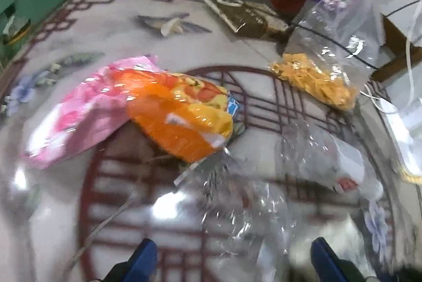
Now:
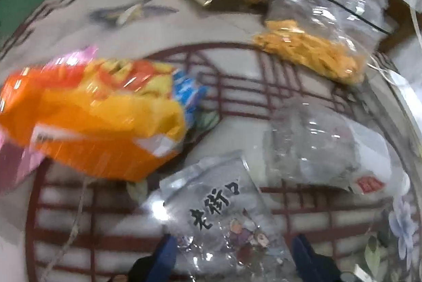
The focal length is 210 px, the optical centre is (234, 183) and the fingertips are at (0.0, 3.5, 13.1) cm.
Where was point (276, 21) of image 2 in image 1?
[290, 55]
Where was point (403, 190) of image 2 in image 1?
[376, 195]
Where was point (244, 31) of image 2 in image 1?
[264, 58]
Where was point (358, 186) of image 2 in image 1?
[339, 185]
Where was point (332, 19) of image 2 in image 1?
[334, 58]
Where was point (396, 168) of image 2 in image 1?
[372, 178]
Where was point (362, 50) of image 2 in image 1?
[355, 84]
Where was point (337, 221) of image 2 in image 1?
[323, 211]
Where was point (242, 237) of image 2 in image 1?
[257, 213]
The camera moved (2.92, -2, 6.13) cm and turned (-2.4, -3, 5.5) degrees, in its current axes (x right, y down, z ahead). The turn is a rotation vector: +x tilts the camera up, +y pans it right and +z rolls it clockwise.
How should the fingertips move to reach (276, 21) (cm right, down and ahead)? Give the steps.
Match in image 1: (290, 55)
Lens distortion: large, but it has little effect on this depth
Corrected for the turn = (290, 55) rotated by (2.4, 3, -5.5) degrees = (290, 35)
Shift in x = 290 - 276 = 14 px
Pixels from centre = 290 - 234 = 56 px
Depth = (focal length * move right - pixels from centre * move ahead) / shift = (210 * 2.92 - 56 * 6.13) / 14 = (613.2 - 343.28) / 14 = 269.92 / 14 = 19.3 cm
Right of the camera ~ 4.9 cm
Down from the camera ~ -19.2 cm
From the fingertips = (right, down, depth) - fingertips = (4.9, -19.2, 19.3) - (0.0, 3.5, 13.1) = (4.9, -22.7, 6.2) cm
Is that point where the fingertips would close? no
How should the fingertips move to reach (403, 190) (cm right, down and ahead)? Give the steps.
Match in image 1: (376, 195)
Lens distortion: too large to triangulate
Estimated depth ~ 16.9 cm
Right of the camera ~ 17.9 cm
Down from the camera ~ 0.8 cm
From the fingertips = (right, down, depth) - fingertips = (17.9, 0.8, 16.9) - (0.0, 3.5, 13.1) = (17.9, -2.7, 3.8) cm
Is that point where the fingertips would close? no
